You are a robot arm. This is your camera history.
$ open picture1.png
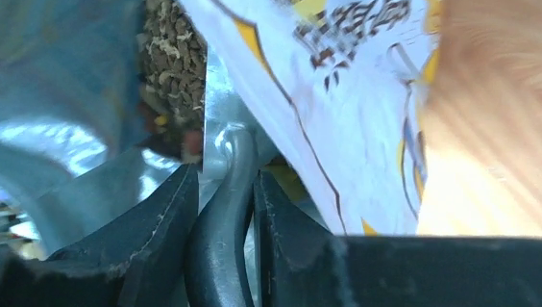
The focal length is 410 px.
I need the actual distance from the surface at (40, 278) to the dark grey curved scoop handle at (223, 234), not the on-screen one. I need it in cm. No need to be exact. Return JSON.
{"value_cm": 7}

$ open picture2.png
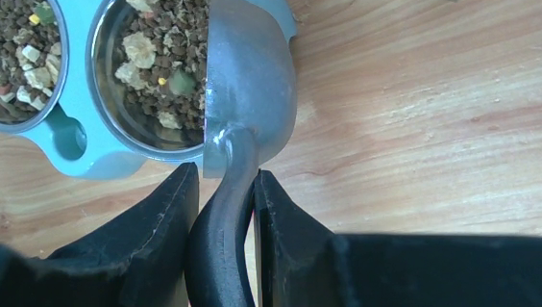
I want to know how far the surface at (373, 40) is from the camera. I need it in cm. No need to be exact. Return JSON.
{"value_cm": 28}

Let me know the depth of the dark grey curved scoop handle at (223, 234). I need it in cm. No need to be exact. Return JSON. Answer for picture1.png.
{"value_cm": 11}

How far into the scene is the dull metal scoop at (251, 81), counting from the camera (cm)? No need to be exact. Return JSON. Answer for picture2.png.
{"value_cm": 16}

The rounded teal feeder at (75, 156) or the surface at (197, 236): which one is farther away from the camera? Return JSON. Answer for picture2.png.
{"value": "rounded teal feeder at (75, 156)"}

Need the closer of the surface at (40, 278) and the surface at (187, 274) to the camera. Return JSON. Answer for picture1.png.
{"value": "surface at (40, 278)"}

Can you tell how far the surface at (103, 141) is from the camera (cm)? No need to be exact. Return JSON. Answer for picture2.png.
{"value_cm": 29}

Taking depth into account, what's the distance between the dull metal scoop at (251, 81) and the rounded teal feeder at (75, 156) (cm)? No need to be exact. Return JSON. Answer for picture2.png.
{"value_cm": 21}

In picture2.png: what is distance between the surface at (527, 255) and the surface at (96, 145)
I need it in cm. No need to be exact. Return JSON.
{"value_cm": 30}

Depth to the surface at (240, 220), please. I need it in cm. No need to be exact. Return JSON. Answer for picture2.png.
{"value_cm": 12}

